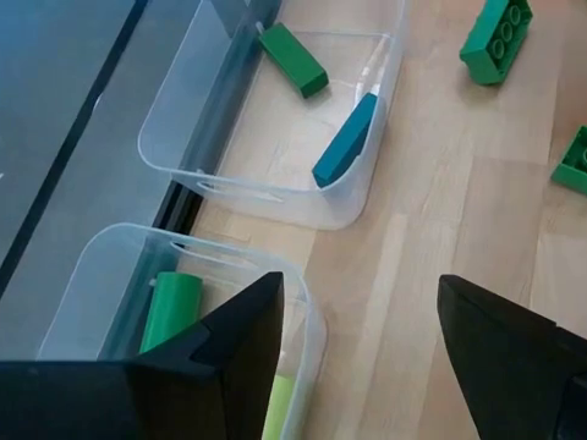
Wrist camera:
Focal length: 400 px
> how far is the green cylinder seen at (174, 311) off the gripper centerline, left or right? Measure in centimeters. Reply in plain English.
The lateral shift required before the jaws line up with the green cylinder seen at (174, 311) is 10.3 centimeters to the left.
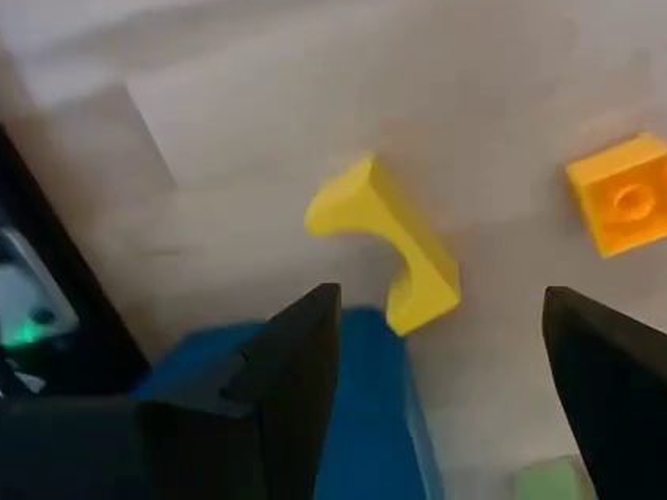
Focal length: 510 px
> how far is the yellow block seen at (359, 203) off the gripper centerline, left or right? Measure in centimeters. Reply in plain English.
The lateral shift required before the jaws line up with the yellow block seen at (359, 203) is 1.9 centimeters to the left.
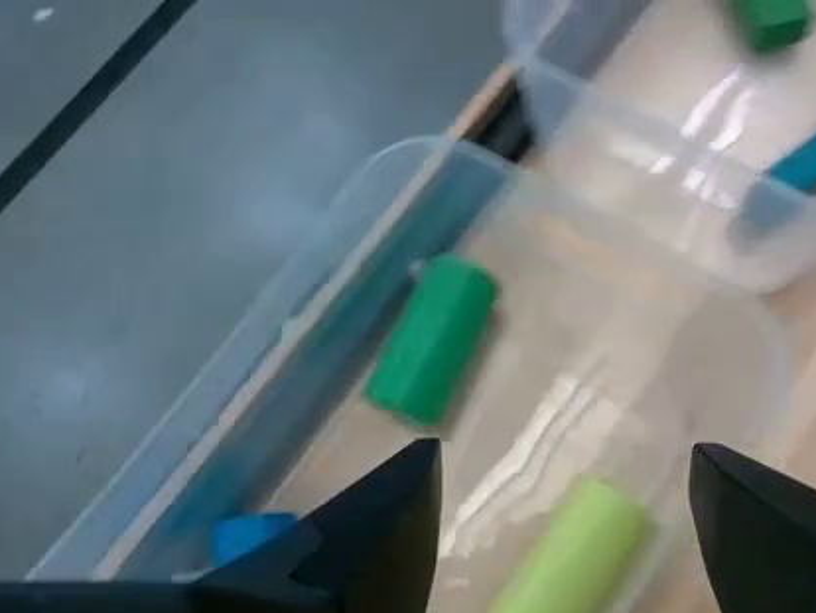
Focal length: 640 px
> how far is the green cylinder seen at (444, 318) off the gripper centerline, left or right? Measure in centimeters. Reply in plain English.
The lateral shift required before the jaws line up with the green cylinder seen at (444, 318) is 2.8 centimeters to the left.
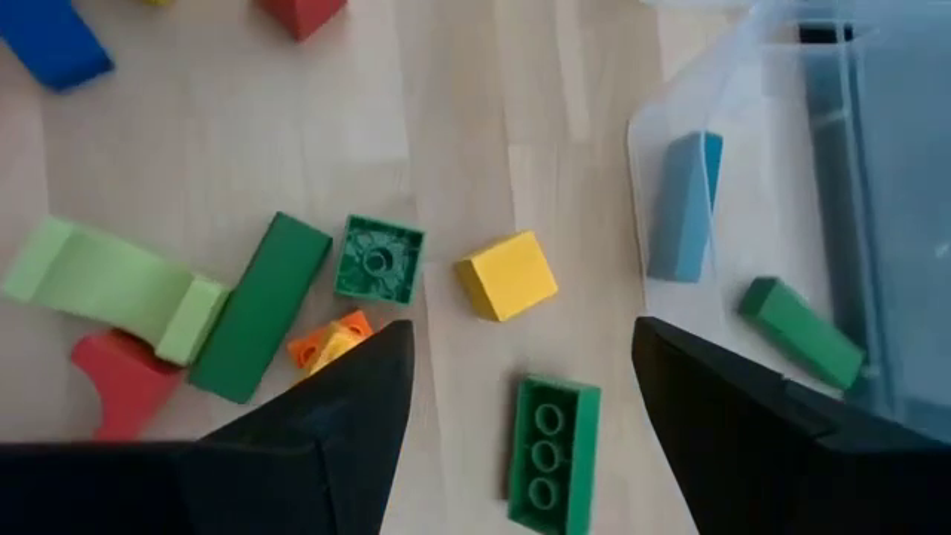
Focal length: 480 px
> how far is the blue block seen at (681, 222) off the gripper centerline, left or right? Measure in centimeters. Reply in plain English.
The lateral shift required before the jaws line up with the blue block seen at (681, 222) is 8.7 centimeters to the right.
